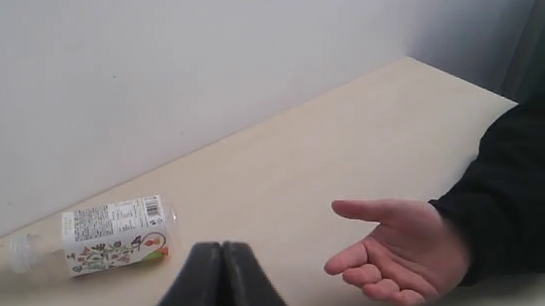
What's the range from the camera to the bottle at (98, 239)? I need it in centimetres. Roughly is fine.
54 centimetres
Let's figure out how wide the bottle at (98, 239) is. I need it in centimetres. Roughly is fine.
7 centimetres
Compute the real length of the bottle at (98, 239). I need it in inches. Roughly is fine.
7 inches
